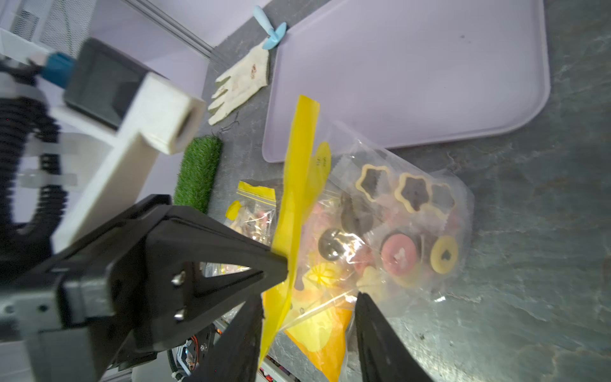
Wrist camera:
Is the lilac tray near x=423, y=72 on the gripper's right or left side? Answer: right
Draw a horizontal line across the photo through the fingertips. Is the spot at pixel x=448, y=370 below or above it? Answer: below
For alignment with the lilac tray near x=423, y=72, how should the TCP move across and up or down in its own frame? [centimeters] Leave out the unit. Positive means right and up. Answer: [13.9, 8.7]
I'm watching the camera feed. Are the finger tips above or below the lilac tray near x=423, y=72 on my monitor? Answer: below
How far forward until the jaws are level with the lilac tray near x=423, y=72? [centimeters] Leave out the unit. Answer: 22.8
